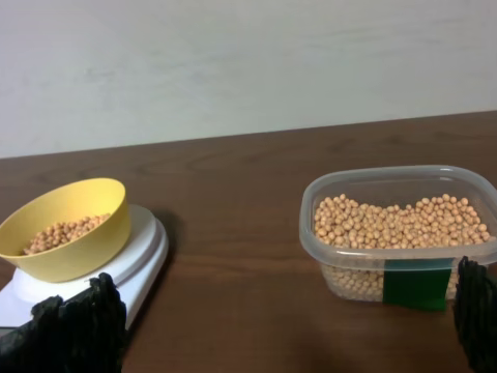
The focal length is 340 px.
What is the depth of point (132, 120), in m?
0.64
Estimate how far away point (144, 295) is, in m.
0.31
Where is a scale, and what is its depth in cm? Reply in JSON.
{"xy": [134, 267], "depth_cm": 31.7}
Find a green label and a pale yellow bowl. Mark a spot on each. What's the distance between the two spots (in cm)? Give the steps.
Green label: pixel (414, 288), depth ≈ 25.5 cm
Pale yellow bowl: pixel (92, 197), depth ≈ 36.4 cm
Gap across the image ≈ 31.3 cm
Depth gap = 36.4 - 25.5 = 10.9 cm
Straight-line distance = sqrt(gap across the image^2 + depth gap^2) = sqrt(31.3^2 + 10.9^2) = 33.1 cm
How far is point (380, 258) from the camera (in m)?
0.24
